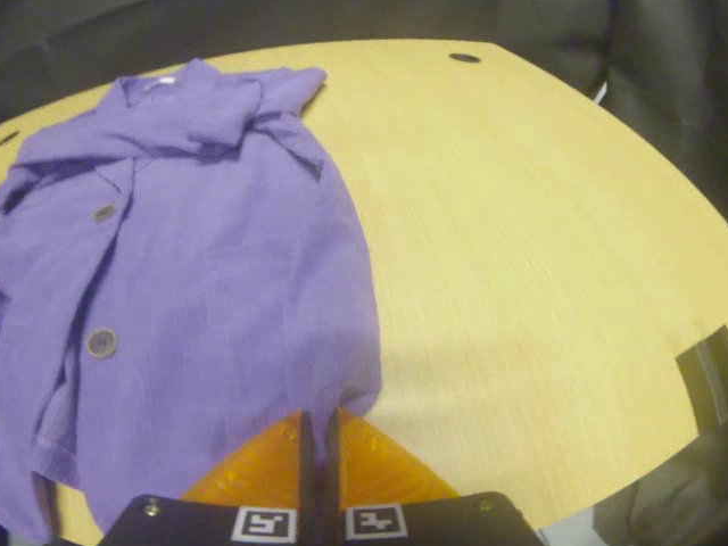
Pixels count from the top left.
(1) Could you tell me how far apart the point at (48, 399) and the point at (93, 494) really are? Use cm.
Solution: I'd say 5.9 cm.
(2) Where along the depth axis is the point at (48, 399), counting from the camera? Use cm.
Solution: Looks like 12.0 cm.
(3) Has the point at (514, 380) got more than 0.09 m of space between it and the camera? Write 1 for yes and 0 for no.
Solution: 1
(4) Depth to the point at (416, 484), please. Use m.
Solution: The point at (416, 484) sits about 0.091 m away.
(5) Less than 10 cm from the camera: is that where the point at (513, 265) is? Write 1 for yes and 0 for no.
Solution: 0
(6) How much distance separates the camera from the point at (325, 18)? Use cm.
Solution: 51.7 cm from the camera.
